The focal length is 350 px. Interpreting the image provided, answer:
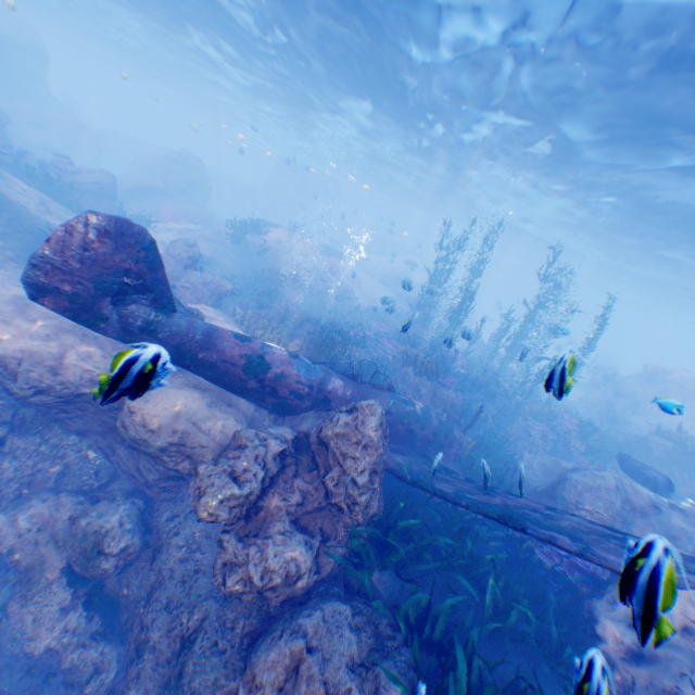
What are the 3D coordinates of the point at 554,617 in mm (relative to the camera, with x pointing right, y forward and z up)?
(3493, 5867, -4556)

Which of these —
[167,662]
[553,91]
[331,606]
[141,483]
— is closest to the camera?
[331,606]

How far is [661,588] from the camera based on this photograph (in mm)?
1344

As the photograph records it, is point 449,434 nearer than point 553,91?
Yes

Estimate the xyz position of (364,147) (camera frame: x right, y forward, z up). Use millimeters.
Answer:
(1565, 32312, 18630)

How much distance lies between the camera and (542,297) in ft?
62.0

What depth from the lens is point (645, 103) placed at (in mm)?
11938

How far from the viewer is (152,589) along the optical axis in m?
6.10

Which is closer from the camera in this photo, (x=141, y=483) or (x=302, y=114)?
(x=141, y=483)

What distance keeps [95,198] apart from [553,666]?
2546 cm

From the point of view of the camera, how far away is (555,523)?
19.3 ft

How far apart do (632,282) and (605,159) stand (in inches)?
1201

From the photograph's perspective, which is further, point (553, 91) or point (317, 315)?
point (317, 315)

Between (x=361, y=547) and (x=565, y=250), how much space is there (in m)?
42.4

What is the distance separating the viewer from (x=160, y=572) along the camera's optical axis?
624cm

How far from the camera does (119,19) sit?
26.7 metres

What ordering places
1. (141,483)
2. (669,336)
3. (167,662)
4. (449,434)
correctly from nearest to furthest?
(167,662) → (141,483) → (449,434) → (669,336)

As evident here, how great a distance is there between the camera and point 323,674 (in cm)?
414

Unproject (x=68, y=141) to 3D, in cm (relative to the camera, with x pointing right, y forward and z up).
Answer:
(-2411, 3008, 1781)

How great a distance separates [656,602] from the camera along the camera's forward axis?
1.34 meters

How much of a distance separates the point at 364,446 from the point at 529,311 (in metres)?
16.7

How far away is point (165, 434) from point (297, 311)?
1258cm

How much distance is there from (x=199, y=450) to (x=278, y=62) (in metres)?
25.2
